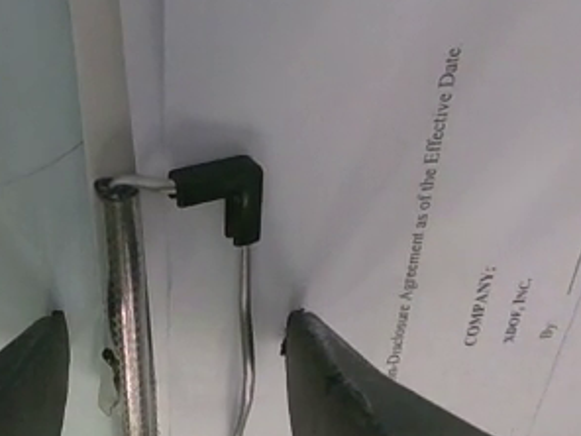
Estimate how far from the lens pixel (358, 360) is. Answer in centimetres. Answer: 12.0 centimetres
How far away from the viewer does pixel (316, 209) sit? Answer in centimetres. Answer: 14.3 centimetres
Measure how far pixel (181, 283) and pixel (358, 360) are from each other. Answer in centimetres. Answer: 4.0 centimetres
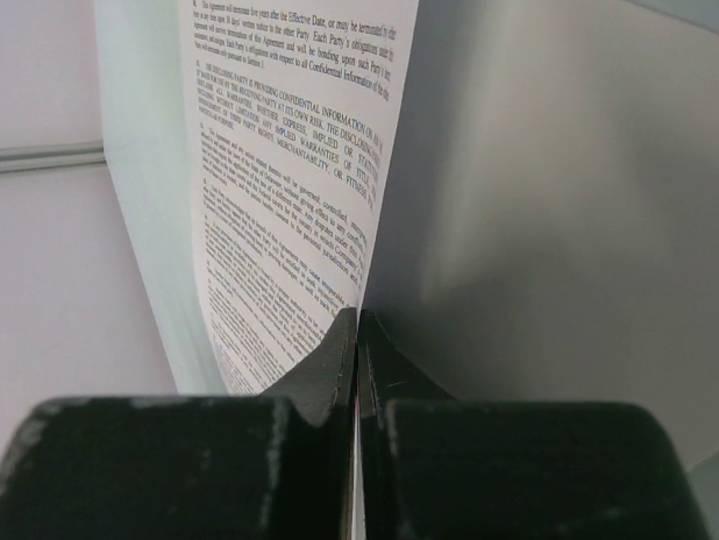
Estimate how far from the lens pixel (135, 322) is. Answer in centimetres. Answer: 69.2 centimetres
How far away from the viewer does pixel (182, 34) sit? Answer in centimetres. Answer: 25.3 centimetres
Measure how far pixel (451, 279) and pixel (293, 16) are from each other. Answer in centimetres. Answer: 10.7 centimetres
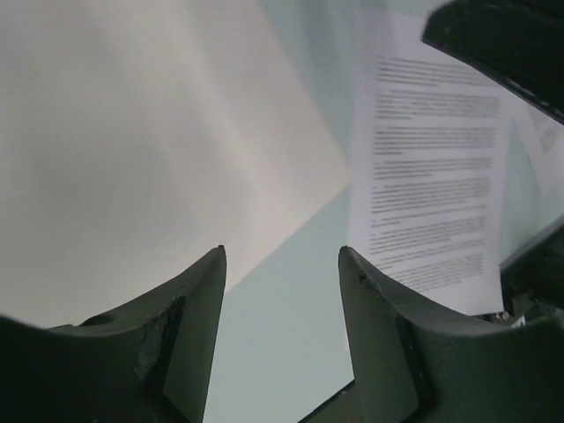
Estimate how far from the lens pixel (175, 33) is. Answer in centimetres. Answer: 20.3 centimetres
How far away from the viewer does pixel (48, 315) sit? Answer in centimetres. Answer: 20.2 centimetres
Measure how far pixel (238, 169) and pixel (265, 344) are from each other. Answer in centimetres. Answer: 14.2 centimetres
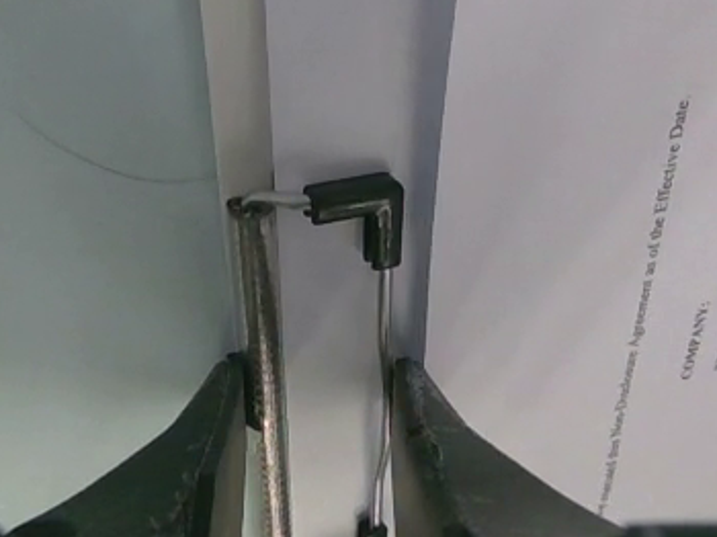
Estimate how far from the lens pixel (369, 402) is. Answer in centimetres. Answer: 15.5 centimetres
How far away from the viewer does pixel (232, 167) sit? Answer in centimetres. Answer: 12.3 centimetres
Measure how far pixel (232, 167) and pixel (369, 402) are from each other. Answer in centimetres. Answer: 5.7 centimetres
